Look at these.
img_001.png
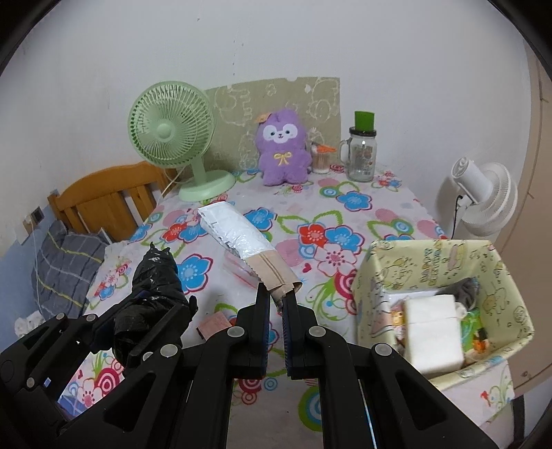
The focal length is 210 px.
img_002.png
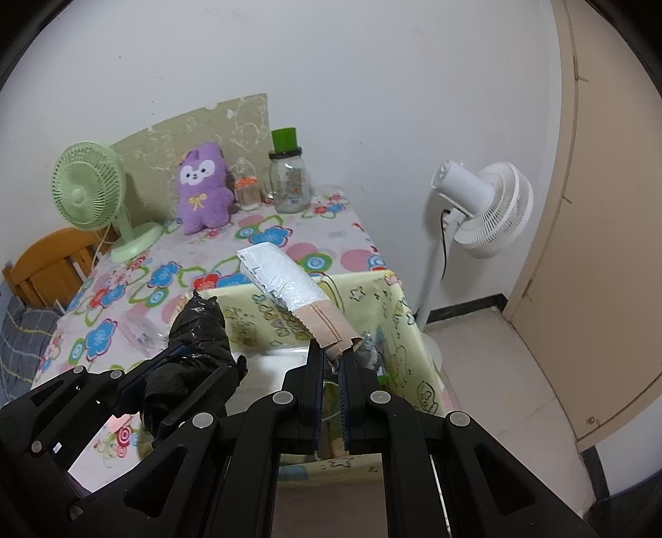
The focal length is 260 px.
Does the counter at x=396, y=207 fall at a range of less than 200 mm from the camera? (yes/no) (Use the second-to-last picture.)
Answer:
no
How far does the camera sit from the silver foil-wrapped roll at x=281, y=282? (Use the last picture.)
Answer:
129 mm
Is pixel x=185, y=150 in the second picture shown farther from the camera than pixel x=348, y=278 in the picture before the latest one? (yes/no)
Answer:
yes
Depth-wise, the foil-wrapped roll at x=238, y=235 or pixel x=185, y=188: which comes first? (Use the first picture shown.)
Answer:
the foil-wrapped roll at x=238, y=235
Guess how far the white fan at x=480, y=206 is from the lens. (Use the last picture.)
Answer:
543 mm
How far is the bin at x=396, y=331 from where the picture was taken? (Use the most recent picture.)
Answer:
188 mm
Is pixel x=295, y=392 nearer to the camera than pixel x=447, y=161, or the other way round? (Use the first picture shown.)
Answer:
pixel x=295, y=392
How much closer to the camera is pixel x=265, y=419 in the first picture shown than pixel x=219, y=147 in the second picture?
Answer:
378 mm
